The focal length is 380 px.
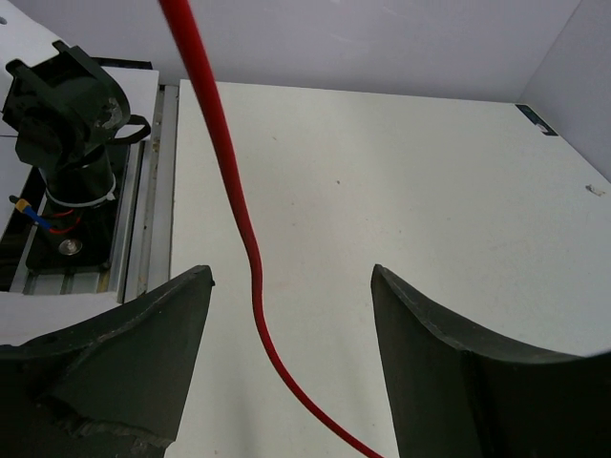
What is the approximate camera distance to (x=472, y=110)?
718 mm

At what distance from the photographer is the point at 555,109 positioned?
0.724 metres

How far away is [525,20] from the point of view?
674 millimetres

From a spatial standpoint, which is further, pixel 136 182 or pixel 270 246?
pixel 136 182

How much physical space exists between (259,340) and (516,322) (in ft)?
0.902

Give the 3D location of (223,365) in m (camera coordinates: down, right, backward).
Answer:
(0.110, -0.069, -0.314)

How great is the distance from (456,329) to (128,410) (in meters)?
0.075

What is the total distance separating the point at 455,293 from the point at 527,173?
32.0 centimetres

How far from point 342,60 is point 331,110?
0.114 meters

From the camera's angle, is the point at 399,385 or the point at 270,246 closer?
the point at 399,385

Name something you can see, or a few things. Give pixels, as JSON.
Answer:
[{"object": "cable", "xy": [239, 219]}]

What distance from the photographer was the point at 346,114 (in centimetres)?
62.4

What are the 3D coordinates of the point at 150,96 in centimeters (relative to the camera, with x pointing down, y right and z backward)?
(-20.6, -23.2, -55.4)

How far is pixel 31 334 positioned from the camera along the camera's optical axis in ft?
0.991

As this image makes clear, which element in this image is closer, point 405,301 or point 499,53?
point 405,301

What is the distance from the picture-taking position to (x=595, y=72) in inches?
25.51

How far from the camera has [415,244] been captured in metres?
0.448

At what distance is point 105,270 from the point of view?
1.169ft
